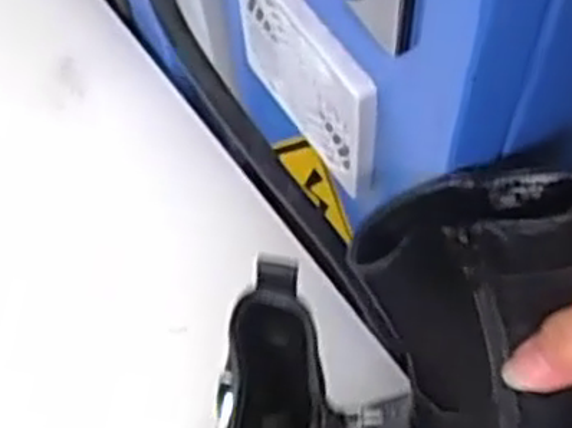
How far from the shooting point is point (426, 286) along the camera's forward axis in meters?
0.37

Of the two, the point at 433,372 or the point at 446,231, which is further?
the point at 433,372

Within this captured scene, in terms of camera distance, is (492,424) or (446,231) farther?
(492,424)

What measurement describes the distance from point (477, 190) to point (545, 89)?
0.04 meters

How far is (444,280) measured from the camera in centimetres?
37.2

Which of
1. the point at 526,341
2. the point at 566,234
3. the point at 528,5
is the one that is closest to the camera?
the point at 528,5

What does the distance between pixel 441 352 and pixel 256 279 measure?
0.09 meters

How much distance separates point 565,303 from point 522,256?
35 mm

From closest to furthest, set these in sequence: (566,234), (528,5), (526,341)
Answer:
(528,5)
(566,234)
(526,341)

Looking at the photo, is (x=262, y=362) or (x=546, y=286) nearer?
(x=546, y=286)

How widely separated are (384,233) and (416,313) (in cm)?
3.5

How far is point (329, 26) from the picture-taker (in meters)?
0.39

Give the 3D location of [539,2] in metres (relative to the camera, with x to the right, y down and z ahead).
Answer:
(0.078, -0.065, 0.298)

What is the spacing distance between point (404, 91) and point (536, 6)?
0.264 feet

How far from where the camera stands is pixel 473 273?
0.37 metres

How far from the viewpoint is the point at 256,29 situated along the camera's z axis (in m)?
0.45

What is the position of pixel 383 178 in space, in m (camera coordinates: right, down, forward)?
(0.046, -0.017, 0.460)

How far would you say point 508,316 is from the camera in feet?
1.26

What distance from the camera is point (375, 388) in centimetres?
48.6

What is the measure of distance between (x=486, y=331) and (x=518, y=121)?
85 millimetres

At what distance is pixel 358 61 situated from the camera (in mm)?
385

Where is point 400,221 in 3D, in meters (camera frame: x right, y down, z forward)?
(0.043, 0.003, 0.372)

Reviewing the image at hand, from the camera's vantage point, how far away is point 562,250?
1.170 ft
